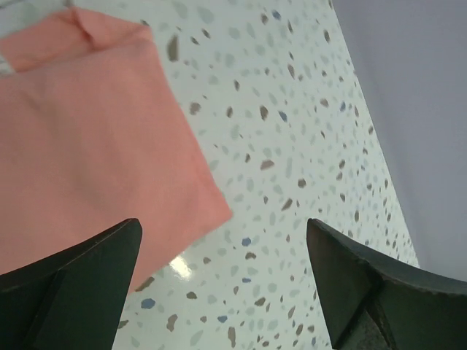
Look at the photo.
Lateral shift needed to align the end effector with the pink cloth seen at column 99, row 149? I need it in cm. left by 11.5 centimeters
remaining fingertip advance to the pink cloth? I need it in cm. 10.7 centimeters
